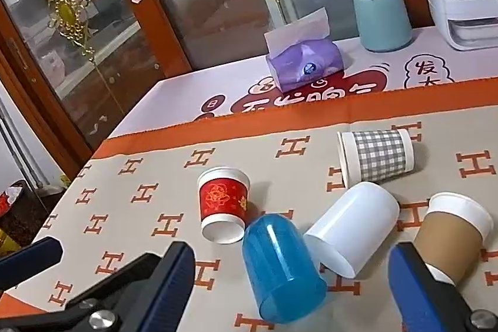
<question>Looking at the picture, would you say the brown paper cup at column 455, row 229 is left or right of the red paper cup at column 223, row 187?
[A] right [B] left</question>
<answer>A</answer>
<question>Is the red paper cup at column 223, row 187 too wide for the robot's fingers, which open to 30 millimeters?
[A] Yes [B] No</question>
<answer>A</answer>
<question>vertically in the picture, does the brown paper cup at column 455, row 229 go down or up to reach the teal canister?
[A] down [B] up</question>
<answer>B</answer>
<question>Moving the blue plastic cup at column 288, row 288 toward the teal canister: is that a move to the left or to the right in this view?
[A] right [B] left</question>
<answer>A</answer>
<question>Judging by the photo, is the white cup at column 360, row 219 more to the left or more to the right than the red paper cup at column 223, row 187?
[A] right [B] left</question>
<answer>A</answer>
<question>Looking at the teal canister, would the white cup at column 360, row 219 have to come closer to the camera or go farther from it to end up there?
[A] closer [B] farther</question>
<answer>B</answer>
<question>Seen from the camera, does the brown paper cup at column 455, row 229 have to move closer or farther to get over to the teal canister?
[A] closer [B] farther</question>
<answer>B</answer>
